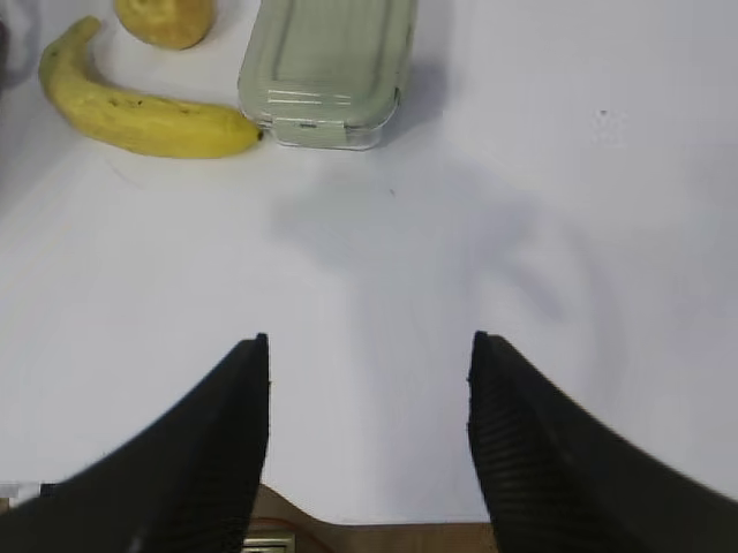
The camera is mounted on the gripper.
Is the lunch box at (330, 65) located at the right of the gripper, in this picture? Answer: nope
In the end effector's frame, where vertically is the lunch box at (330, 65) compared with the gripper's line of pointing (inches)? Positive means down. Answer: -1.4
How far in front of the end effector tip, along its axis, is the lunch box at (330, 65) (inches)? Answer: 10.6
